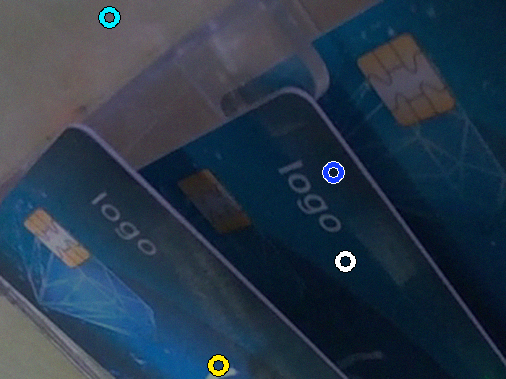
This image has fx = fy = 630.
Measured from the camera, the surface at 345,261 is 0.09 m away.
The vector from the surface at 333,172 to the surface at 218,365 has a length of 0.04 m.
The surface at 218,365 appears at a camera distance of 0.10 m.
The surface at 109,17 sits 0.13 m from the camera.
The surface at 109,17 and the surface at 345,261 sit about 0.08 m from each other.
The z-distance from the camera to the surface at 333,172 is 0.08 m.
